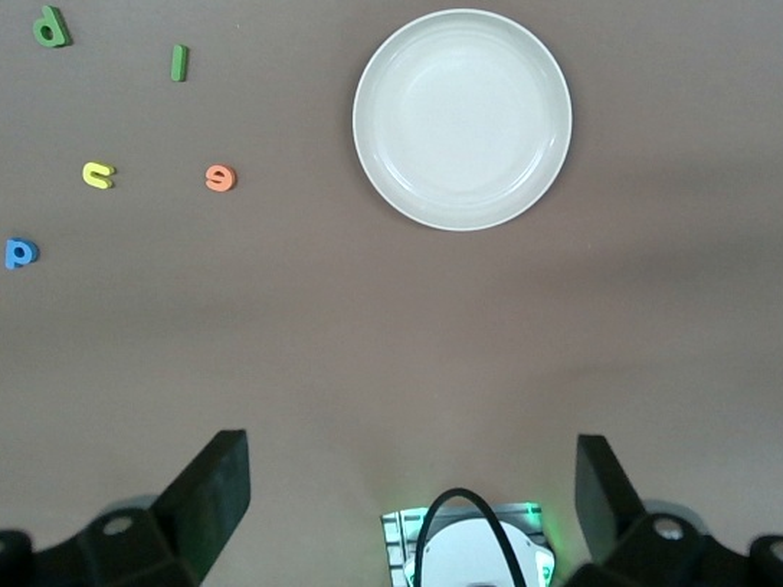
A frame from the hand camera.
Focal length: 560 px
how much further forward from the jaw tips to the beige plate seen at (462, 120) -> 37.2 centimetres
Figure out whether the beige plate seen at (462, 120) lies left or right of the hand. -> right
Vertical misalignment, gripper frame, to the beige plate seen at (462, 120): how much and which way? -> up 13.3 centimetres
